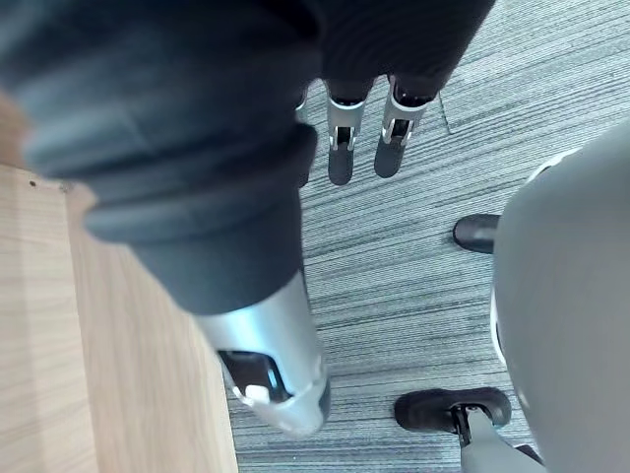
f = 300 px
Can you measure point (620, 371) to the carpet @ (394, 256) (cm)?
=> 48.0 centimetres
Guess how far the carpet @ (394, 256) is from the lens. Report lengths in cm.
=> 57.3 centimetres
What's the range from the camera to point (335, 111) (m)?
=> 0.141 metres
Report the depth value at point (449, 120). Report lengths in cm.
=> 55.0 centimetres
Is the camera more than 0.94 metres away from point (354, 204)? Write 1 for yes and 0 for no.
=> 0
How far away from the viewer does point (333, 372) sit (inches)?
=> 23.8 inches
